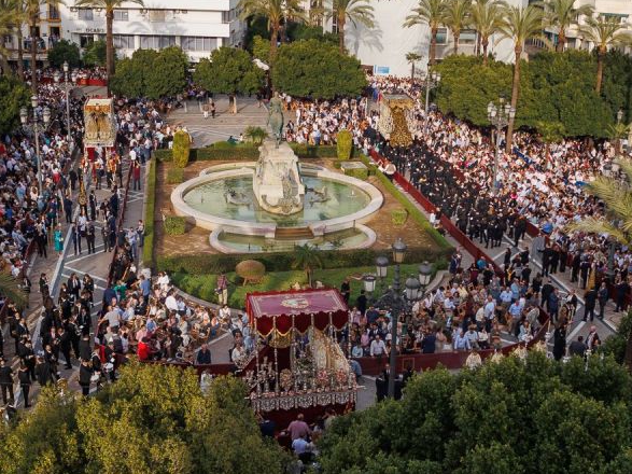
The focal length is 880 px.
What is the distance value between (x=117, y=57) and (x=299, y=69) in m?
19.8

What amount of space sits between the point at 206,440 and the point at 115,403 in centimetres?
138

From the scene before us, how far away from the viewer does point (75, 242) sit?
28469 millimetres

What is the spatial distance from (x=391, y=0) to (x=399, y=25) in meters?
2.04

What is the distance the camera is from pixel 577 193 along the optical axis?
3356 cm

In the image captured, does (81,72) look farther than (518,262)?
Yes

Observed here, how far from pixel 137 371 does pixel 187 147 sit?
2874 centimetres

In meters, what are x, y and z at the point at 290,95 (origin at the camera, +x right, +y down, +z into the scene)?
(-1.54, -8.56, 53.47)

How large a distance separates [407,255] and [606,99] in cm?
2007

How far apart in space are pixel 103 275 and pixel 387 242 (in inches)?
381

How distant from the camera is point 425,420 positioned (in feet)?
35.3

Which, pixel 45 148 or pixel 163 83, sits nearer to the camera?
pixel 45 148

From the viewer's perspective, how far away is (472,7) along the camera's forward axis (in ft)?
175

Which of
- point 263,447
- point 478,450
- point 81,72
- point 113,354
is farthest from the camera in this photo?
point 81,72

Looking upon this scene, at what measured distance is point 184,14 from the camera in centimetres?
6814

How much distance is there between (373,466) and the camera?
9.78 metres

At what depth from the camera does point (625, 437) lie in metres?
9.41

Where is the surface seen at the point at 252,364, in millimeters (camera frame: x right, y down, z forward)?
(-1380, 2790, 19270)

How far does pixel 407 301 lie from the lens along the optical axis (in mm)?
17689

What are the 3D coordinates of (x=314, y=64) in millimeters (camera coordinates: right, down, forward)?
(-39, -10189, 52080)

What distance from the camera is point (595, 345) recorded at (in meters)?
19.5

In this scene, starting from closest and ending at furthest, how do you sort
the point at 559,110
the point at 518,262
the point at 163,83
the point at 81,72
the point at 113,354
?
the point at 113,354, the point at 518,262, the point at 559,110, the point at 163,83, the point at 81,72

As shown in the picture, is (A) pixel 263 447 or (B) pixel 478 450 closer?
(B) pixel 478 450
